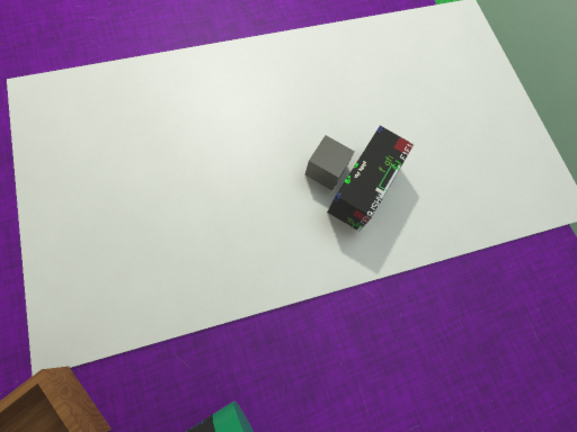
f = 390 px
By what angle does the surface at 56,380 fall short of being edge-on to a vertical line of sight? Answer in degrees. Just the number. 1
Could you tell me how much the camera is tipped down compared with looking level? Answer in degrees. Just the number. 71
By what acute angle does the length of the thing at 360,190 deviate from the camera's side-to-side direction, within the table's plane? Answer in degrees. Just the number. 58
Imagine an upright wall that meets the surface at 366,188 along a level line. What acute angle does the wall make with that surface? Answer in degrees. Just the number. 90
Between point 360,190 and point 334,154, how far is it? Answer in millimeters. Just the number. 40
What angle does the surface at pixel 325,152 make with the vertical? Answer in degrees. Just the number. 90
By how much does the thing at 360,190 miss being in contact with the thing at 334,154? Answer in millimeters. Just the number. 6
